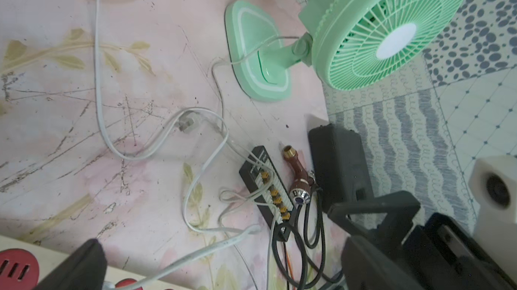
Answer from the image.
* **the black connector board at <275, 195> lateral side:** right
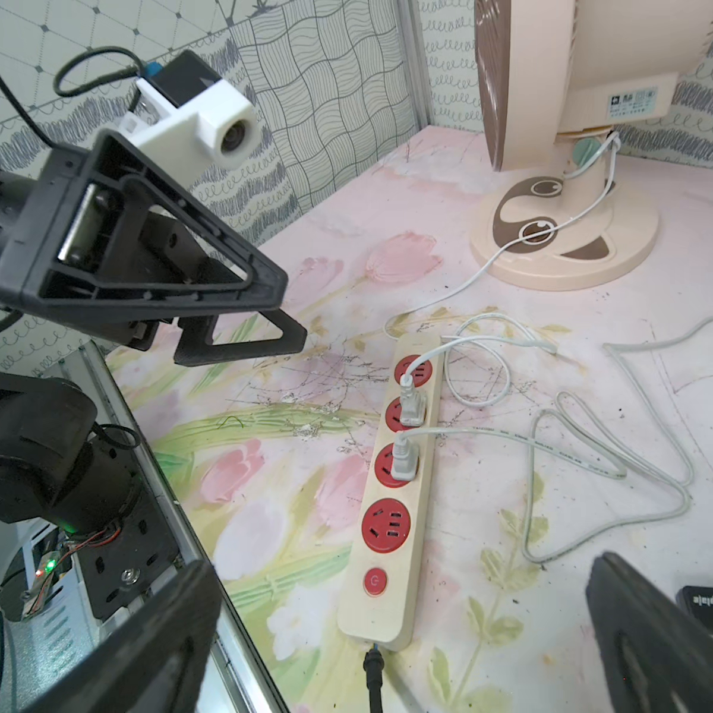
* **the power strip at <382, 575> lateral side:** left
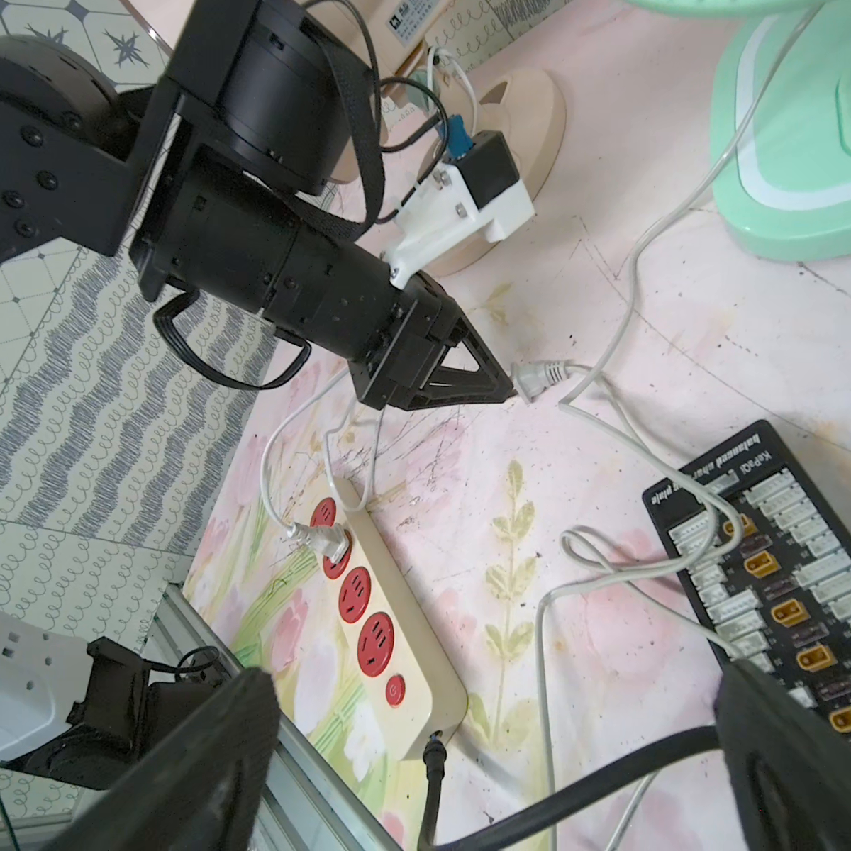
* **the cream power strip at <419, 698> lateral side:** left
